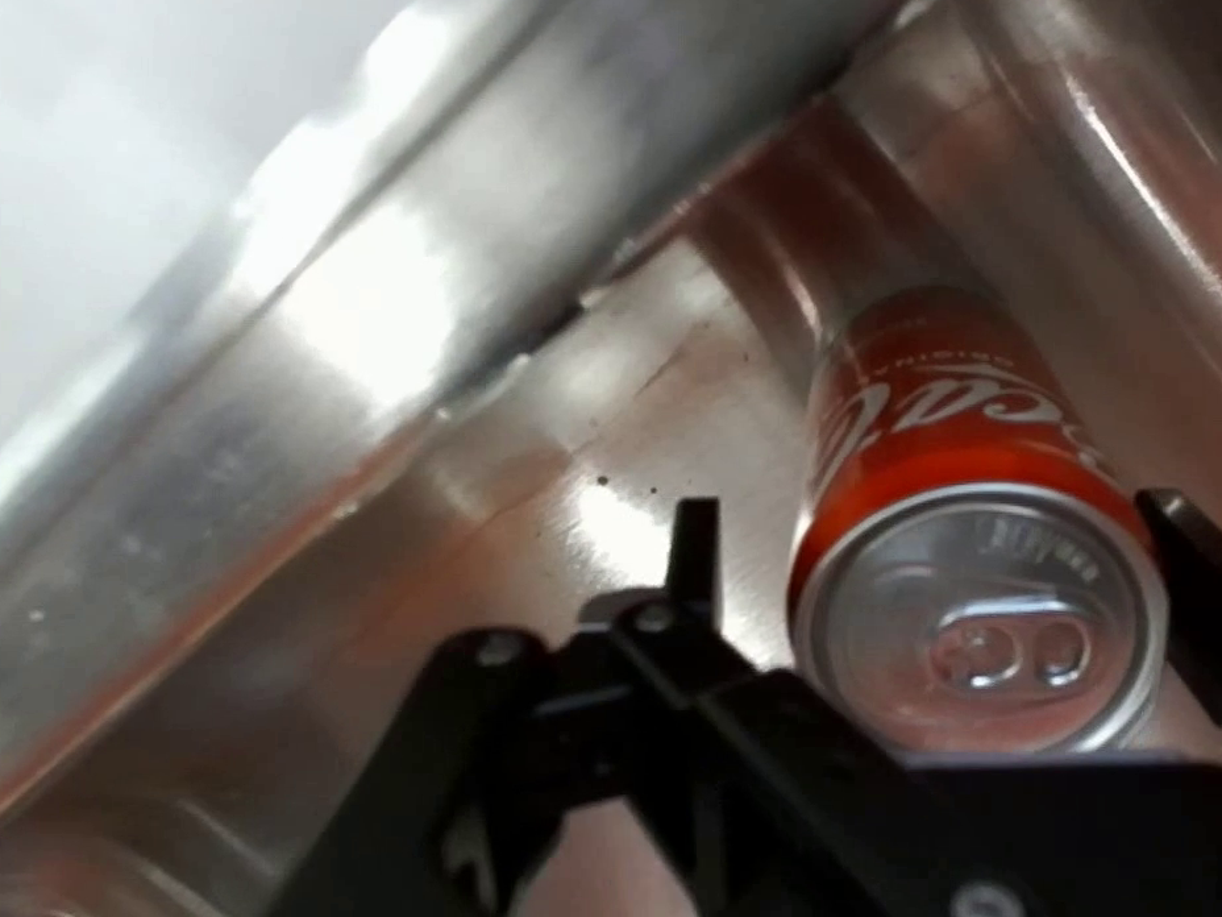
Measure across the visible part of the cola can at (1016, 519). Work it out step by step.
Physical span ≈ 4.9 cm
Opposite edges: (799, 519), (1138, 519)
Apparent span = 1138 − 799 = 339 px
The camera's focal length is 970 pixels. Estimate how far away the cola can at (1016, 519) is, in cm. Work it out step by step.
Distance from the camera = focal length × physical span / apparent span = 970 × 4.9 / 339 = 14.0 cm
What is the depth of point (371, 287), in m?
0.12
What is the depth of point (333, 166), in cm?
11.1
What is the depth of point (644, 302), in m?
0.22
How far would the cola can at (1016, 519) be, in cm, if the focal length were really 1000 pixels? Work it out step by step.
Distance from the camera = focal length × physical span / apparent span = 1000 × 4.9 / 339 = 14.5 cm
